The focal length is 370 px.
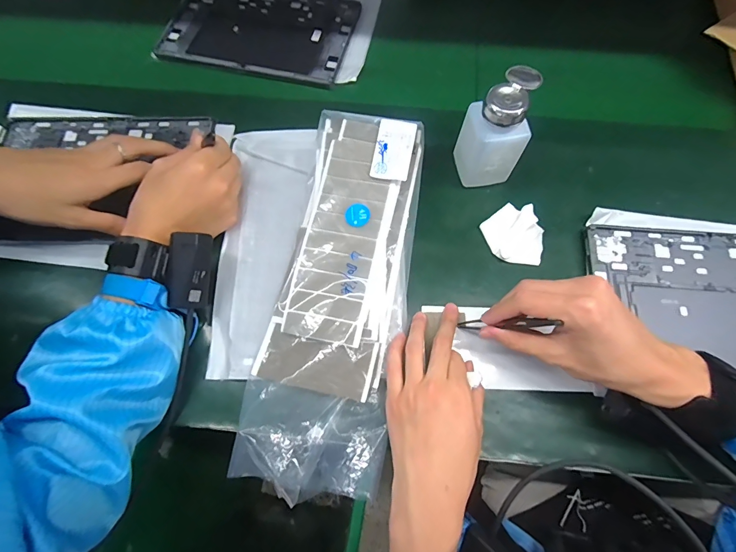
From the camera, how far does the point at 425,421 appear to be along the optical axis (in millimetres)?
297

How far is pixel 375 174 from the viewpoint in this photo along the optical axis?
1.300ft

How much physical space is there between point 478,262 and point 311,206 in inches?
7.50

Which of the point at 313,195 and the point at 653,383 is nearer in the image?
the point at 653,383

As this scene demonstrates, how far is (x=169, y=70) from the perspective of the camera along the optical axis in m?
0.501

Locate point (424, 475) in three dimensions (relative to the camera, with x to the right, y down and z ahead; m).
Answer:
(0.043, 0.152, 0.282)

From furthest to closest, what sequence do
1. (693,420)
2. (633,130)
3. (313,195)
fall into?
(633,130) > (313,195) > (693,420)

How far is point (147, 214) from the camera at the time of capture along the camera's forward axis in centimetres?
34.1

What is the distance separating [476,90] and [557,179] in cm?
16.1

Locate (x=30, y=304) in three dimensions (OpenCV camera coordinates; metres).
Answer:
(-0.352, 0.030, 0.386)

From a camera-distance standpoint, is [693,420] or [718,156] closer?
[693,420]

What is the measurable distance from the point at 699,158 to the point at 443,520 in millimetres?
494

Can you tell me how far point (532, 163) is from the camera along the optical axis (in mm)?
438

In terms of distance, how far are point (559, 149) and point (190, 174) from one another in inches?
16.14

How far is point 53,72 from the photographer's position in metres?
0.492

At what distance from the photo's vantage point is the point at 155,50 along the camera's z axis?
1.672ft

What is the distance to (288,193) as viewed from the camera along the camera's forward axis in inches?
16.46

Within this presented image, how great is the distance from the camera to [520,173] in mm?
434

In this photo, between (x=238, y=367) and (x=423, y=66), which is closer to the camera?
(x=238, y=367)

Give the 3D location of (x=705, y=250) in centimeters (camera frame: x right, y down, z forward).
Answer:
(36.0, -2.8, 39.6)

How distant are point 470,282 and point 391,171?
0.473 feet

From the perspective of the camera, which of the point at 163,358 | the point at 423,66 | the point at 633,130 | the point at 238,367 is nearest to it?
the point at 163,358

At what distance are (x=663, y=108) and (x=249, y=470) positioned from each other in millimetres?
624
